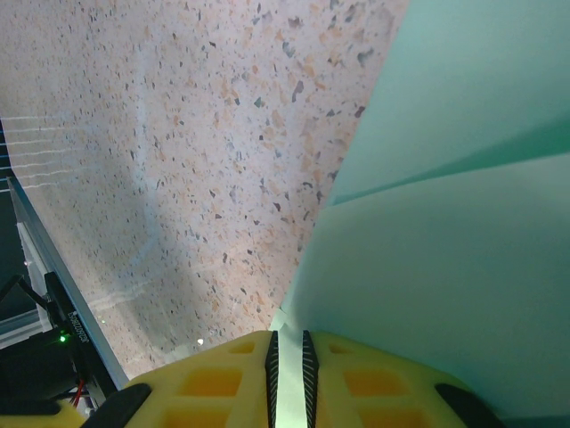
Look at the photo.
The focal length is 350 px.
* **the point at (488, 352) camera distance:** 6.0 cm
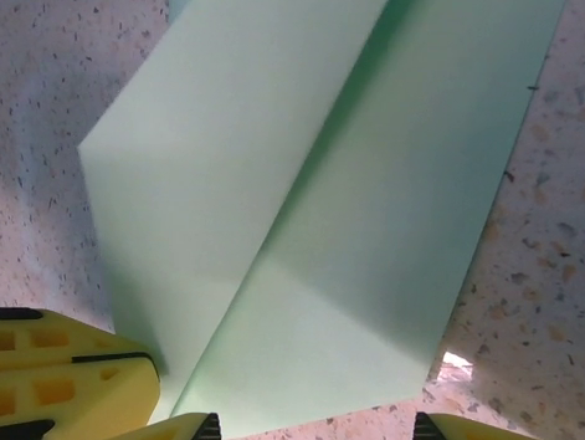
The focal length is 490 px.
* **the point at (244, 86) camera distance:** 11.7 cm
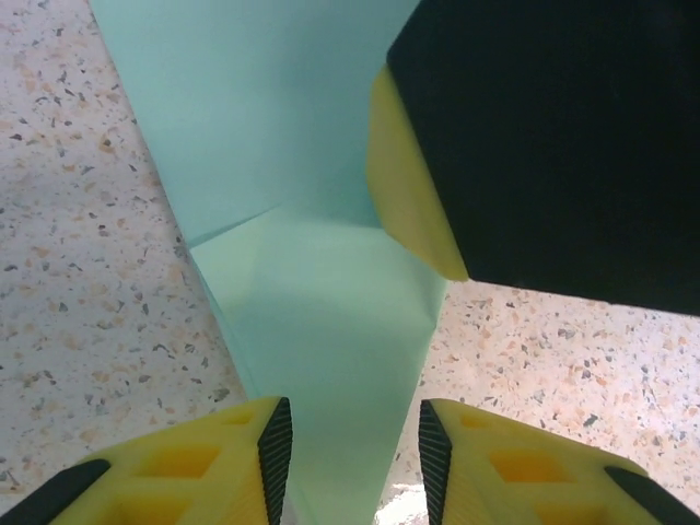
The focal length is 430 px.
* **the point at (538, 60) camera distance:** 5.0 cm
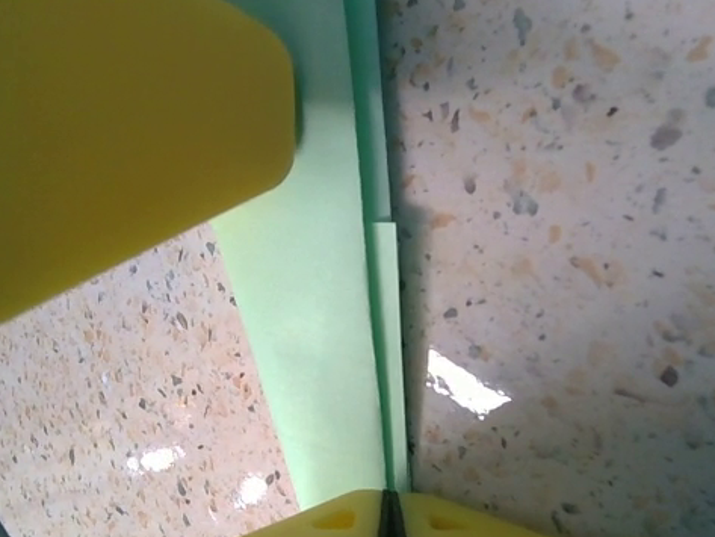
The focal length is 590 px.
* **the point at (251, 518) camera distance:** 12.2 cm
